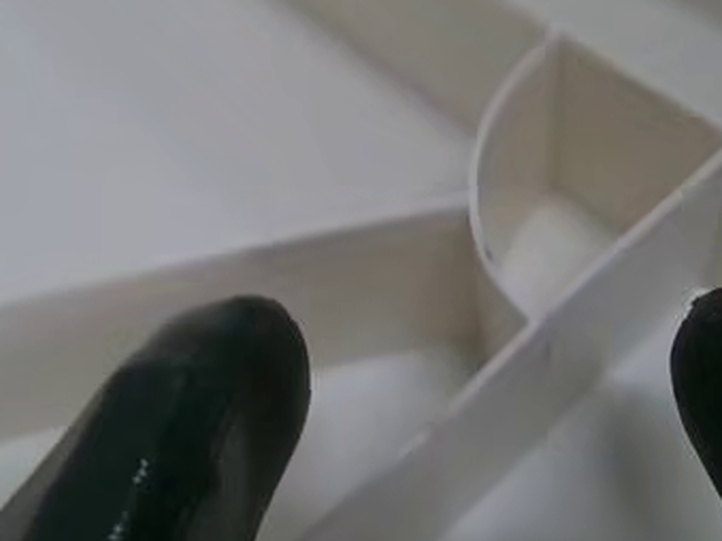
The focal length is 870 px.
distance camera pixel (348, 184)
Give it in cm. 15.0 cm.
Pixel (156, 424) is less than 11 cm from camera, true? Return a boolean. True
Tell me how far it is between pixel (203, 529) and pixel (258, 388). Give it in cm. 1.9 cm.
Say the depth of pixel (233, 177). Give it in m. 0.158 m.
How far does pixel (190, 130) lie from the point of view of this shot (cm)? 16.9 cm.
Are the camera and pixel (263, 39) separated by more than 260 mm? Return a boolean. False
